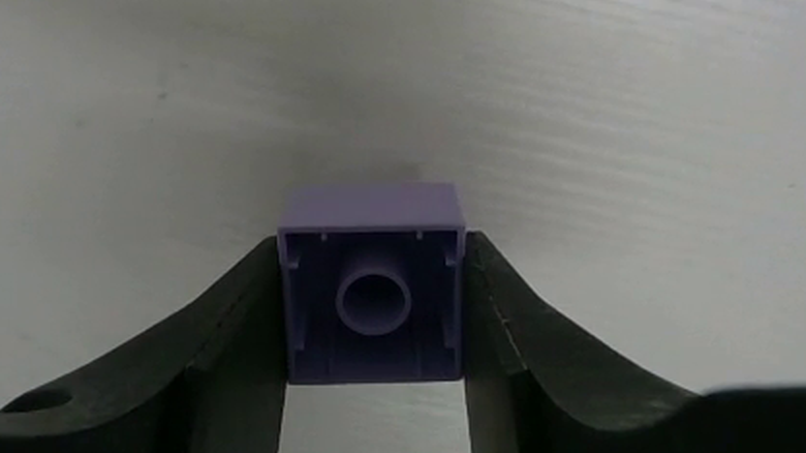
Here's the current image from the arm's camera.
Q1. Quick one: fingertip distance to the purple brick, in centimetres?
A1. roughly 2.0 cm

